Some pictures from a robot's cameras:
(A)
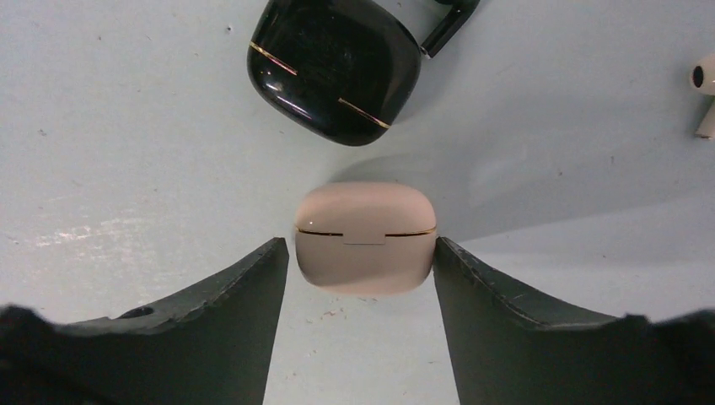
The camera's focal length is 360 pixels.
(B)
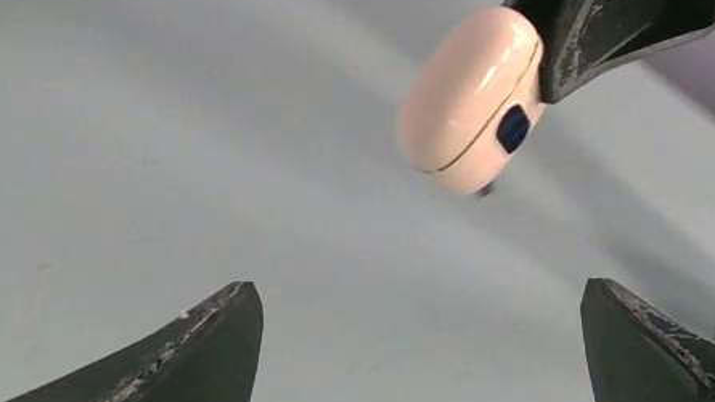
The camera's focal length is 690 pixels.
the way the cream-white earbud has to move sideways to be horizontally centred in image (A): left.
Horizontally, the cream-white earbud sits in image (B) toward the right.
